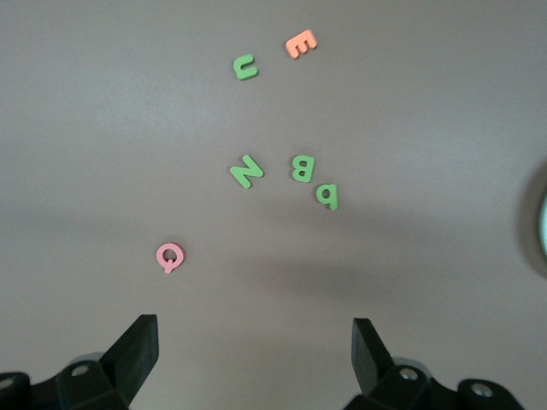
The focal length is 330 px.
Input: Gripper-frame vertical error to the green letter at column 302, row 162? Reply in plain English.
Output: That's 3.8 in up, gripper frame.
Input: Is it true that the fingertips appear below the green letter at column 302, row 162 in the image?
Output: Yes.
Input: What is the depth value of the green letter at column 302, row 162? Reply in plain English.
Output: Approximately 16.1 in.
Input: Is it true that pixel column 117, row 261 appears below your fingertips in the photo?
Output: No.
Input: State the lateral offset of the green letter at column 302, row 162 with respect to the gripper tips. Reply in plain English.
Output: 1.7 in to the right or so.
